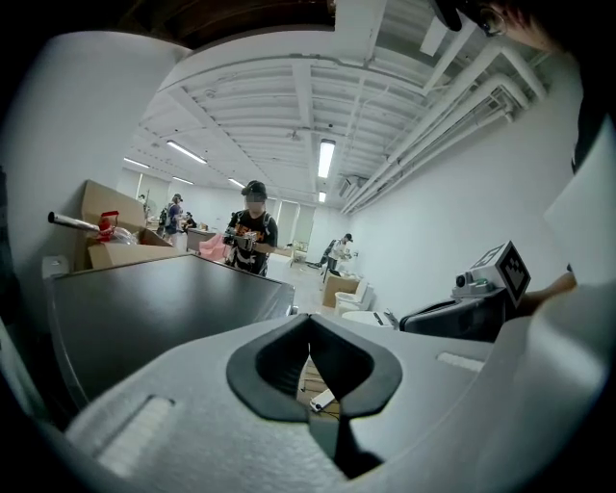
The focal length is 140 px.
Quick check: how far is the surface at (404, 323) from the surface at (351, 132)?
about 2.42 m
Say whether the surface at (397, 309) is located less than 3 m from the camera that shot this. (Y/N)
Y
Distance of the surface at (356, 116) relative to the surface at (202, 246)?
about 3.97 m
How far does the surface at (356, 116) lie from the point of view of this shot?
about 1.44 m
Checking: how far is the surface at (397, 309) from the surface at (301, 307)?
about 1.65 m
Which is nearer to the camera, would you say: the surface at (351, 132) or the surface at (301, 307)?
the surface at (351, 132)
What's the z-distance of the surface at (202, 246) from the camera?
about 3.12 m
